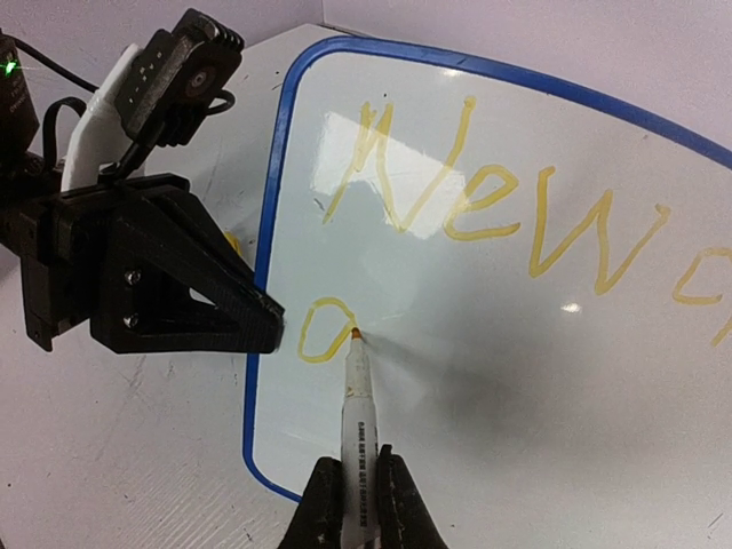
Operator: Which would the camera see as farther away: point column 109, row 34 or point column 181, row 244?
[A] point column 109, row 34
[B] point column 181, row 244
Robot: A
Operator: Which would the camera see as farther away: point column 642, row 356 or point column 515, row 400?
[A] point column 642, row 356
[B] point column 515, row 400
Robot: B
Operator: Using depth, how far is point column 414, row 353 from point column 227, row 299?
[A] 6.1 inches
[B] 2.8 inches
[C] 4.1 inches
[D] 1.9 inches
Robot: B
Operator: Camera distance of point column 227, row 299?
[A] 5.6 inches
[B] 8.0 inches
[C] 4.0 inches
Robot: A
Operator: Say whether point column 666, row 410 is located less than 2.1 inches from the camera that shot this.
[A] No
[B] Yes
Robot: A
Operator: does the camera sit more than 13 inches from point column 414, row 353
[A] No
[B] Yes
Robot: A
